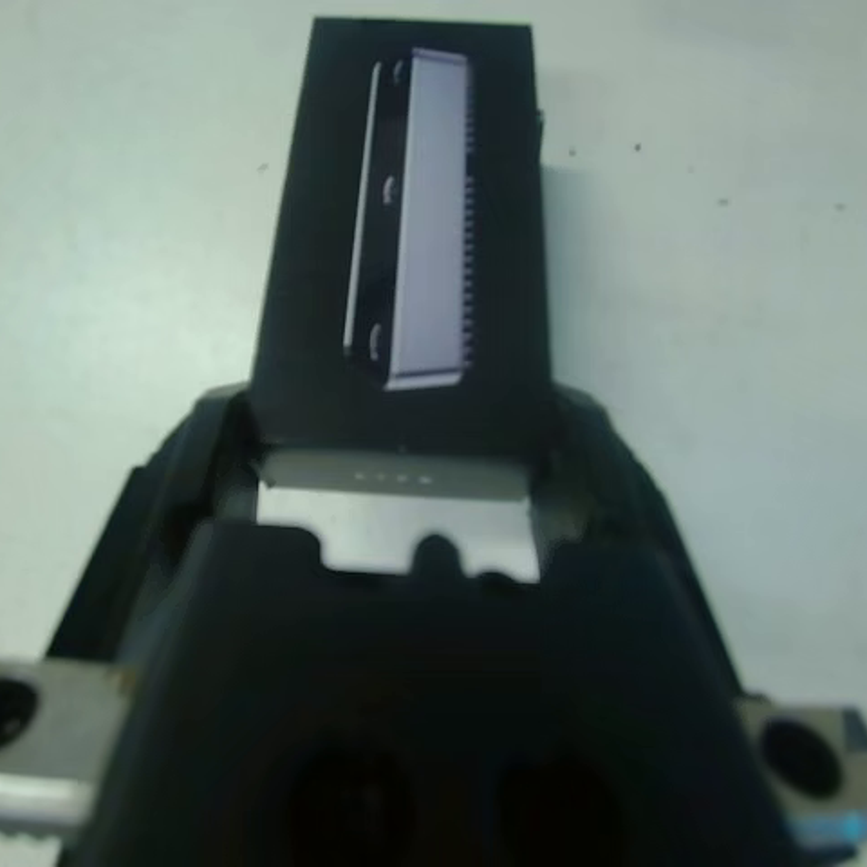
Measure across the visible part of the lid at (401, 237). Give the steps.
True size: about 5.2 cm
Edges: (276, 229), (543, 247)
Size in the image = sqrt((543 - 276)^2 + (247 - 229)^2) = 268 px
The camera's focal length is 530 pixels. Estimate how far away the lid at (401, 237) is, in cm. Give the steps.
Distance from the camera = focal length * true size / size in the image = 530 * 5.2 / 268 = 10.3 cm
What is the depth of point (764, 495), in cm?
16.1
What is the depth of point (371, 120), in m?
0.112
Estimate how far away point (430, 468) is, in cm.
9.4
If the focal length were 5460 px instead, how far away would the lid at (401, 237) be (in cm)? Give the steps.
Distance from the camera = focal length * true size / size in the image = 5460 * 5.2 / 268 = 105.9 cm
